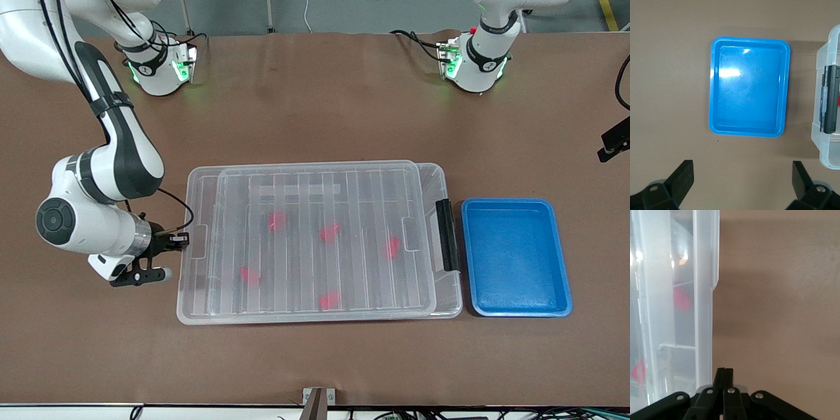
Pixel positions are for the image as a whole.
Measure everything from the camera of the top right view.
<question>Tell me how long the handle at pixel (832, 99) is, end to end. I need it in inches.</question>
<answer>7.0 inches.</answer>
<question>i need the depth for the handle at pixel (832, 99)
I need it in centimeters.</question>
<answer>43.1 centimeters.</answer>
